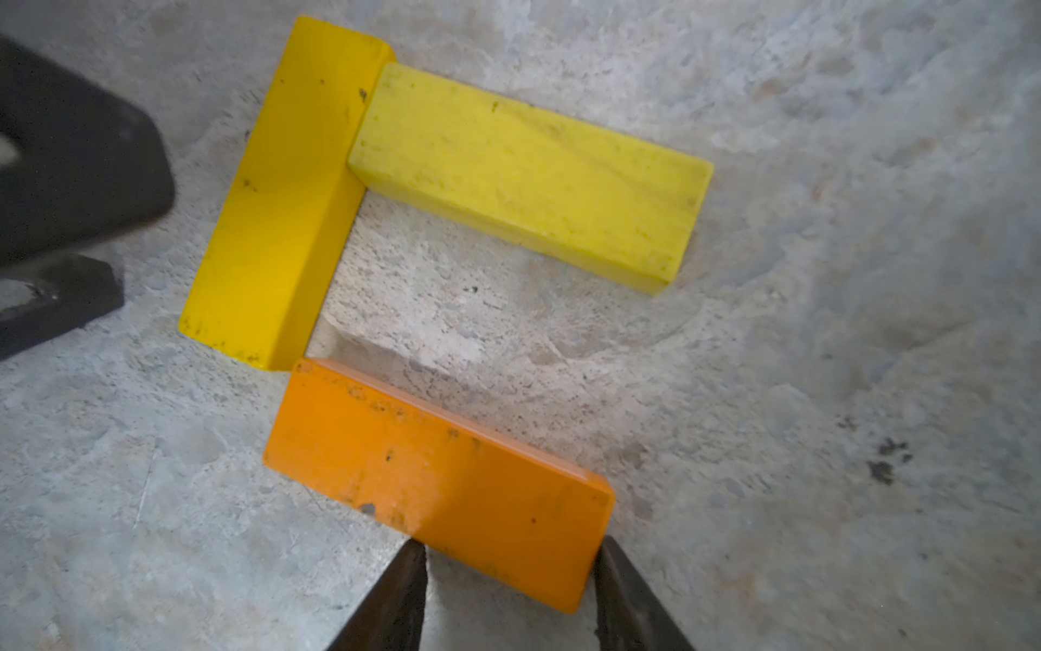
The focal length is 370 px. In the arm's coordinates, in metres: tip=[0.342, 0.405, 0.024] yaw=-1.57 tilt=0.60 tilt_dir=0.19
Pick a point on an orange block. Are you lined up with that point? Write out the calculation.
Orange block: pixel (439, 478)
Where the gripper would land if it went straight down: (506, 553)
Offset right in the image ≈ -0.014 m
Offset up in the image ≈ 0.020 m
Image right, in the arm's axes = (cos(yaw), sin(yaw)) = (cos(-1.57), sin(-1.57)) = (0.001, -1.000)
Image up, in the arm's axes = (-sin(yaw), cos(yaw)) = (1.000, 0.001)
Move = offset right × image right + offset up × image up = -0.014 × (0.001, -1.000) + 0.020 × (1.000, 0.001) = (0.020, 0.014) m
Target = tip + move = (0.342, 0.405) + (0.020, 0.014) = (0.362, 0.419) m
Distance to move = √(0.020² + 0.014²) = 0.024 m
Lined up (within 0.02 m)? 0.024 ≥ 0.02, so no
